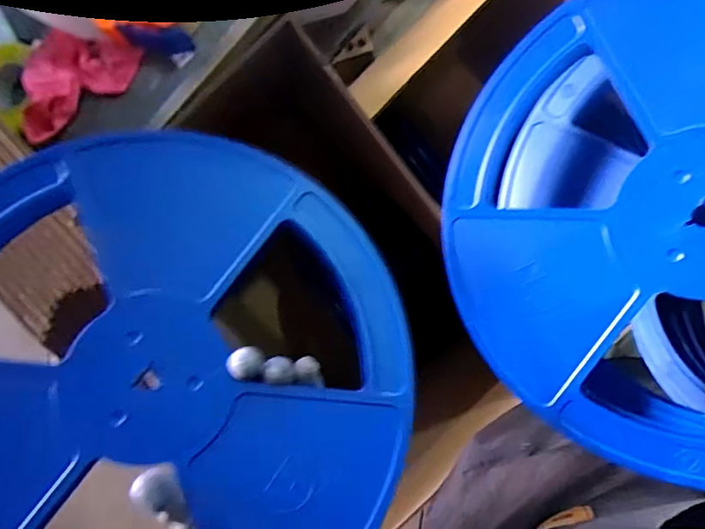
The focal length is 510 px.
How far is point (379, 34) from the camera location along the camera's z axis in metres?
1.167

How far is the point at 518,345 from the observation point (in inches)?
14.47

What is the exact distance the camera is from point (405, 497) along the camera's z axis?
28.53 inches

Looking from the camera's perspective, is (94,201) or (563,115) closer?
(94,201)

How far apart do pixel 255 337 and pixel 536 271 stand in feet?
2.630

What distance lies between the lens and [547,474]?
424 mm

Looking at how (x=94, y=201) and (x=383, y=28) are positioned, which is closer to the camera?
(x=94, y=201)

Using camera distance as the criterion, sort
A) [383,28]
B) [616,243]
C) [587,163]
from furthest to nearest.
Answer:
[383,28]
[587,163]
[616,243]

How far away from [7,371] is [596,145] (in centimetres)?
50.4

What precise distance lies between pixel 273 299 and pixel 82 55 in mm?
575

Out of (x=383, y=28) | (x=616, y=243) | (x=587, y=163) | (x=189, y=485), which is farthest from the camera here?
(x=383, y=28)

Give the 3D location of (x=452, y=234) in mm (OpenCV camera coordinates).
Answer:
(77, -23, 390)

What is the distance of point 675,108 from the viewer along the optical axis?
0.318m

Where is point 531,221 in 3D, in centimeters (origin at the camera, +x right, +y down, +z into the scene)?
(12.7, -3.0, 36.1)

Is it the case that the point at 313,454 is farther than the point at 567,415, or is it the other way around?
the point at 567,415

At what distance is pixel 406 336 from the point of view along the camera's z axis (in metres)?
0.338

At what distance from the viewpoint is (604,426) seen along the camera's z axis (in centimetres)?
34.0

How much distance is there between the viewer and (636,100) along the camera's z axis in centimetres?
32.8

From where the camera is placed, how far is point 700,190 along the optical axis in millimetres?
309

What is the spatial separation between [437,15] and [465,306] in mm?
593

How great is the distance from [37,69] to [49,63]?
0.024 meters

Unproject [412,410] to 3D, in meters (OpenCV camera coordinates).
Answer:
(0.039, 0.093, 0.327)

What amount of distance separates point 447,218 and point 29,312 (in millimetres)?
577
